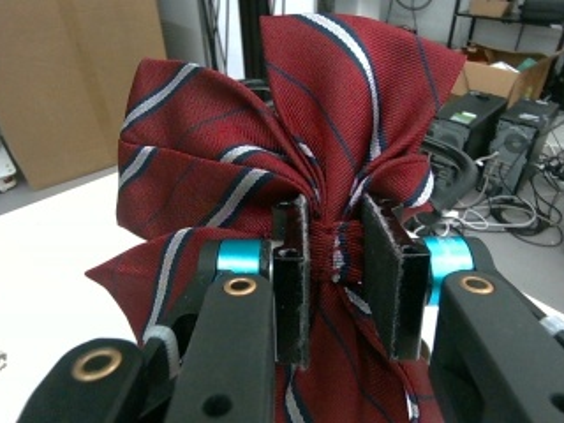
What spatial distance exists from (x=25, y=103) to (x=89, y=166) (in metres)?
0.38

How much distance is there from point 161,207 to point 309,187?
0.172ft

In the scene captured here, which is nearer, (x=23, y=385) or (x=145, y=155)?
(x=145, y=155)

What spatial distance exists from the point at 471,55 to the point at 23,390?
8.852 feet

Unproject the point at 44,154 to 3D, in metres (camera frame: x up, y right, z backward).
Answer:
(0.250, -1.032, -1.689)

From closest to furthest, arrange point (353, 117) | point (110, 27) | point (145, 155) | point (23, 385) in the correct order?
point (353, 117), point (145, 155), point (23, 385), point (110, 27)

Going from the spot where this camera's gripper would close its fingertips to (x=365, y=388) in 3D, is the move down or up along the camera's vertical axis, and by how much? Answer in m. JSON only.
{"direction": "down", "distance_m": 0.041}

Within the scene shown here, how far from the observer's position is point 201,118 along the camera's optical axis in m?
0.12

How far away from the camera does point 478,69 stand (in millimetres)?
2107

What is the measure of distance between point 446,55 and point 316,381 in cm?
9.4

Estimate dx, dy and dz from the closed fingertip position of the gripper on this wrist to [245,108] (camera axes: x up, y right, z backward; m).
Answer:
(0.039, -0.023, -0.001)

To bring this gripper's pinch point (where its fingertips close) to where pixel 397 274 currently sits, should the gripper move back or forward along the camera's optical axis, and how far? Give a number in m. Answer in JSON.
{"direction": "back", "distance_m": 0.035}

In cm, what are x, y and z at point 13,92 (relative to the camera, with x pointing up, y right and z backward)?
(46.6, -105.2, -152.0)

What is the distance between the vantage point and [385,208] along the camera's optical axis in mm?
96

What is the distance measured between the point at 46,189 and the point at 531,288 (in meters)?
1.97

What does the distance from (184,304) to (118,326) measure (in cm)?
30.8

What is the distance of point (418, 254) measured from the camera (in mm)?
76

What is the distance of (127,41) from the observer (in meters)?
1.71

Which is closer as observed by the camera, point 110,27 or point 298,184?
point 298,184

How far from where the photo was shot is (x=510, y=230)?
141.9cm

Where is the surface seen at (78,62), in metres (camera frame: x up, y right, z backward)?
(0.624, -0.852, -1.619)

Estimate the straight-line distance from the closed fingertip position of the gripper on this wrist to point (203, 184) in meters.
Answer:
0.04

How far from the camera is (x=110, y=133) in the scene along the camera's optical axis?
1835 millimetres

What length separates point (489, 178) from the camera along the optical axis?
155.8cm

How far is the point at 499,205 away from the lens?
1528mm

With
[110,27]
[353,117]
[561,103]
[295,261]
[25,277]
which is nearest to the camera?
[295,261]

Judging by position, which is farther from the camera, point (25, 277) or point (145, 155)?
point (25, 277)
